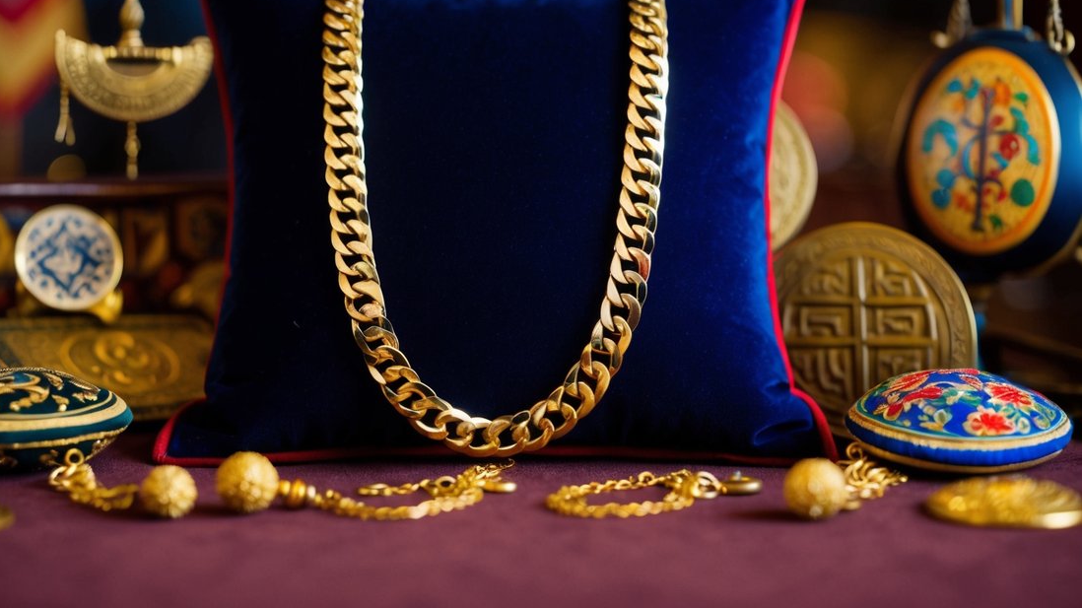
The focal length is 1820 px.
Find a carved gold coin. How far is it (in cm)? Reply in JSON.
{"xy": [868, 311], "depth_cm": 67.8}
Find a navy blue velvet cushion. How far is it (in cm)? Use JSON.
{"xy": [500, 214], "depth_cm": 60.8}
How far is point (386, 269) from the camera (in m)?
0.609
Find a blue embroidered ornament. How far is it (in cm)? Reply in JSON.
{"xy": [958, 422], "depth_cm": 59.0}
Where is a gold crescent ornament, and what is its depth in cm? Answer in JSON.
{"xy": [129, 78], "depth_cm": 73.8}
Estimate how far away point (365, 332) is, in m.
0.601
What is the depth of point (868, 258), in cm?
68.4
